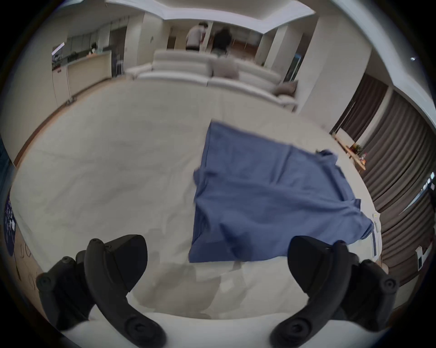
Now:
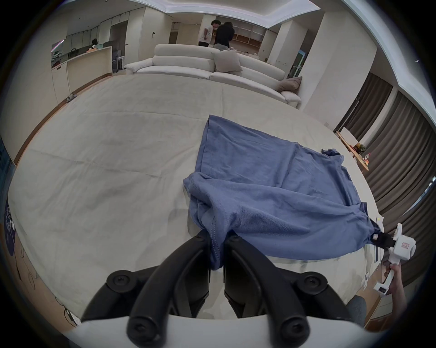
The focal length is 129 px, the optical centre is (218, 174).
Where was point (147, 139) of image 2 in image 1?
[155, 141]
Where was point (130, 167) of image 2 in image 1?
[141, 165]
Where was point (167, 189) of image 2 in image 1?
[176, 184]
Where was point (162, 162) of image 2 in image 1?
[170, 161]
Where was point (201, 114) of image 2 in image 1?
[203, 119]
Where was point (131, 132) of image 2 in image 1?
[140, 135]
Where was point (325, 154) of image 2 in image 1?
[319, 154]
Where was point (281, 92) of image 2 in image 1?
[278, 96]
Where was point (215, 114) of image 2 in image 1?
[215, 119]
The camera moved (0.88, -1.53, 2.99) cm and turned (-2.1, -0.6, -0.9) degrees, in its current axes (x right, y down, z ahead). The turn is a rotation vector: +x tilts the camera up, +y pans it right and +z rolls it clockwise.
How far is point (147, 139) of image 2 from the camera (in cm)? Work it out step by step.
In image 1: (155, 141)
Lens distortion: too large to triangulate
Depth ≈ 25.3 cm
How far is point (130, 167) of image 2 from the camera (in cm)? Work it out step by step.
In image 1: (141, 165)
Lens distortion: too large to triangulate
Depth ≈ 20.3 cm
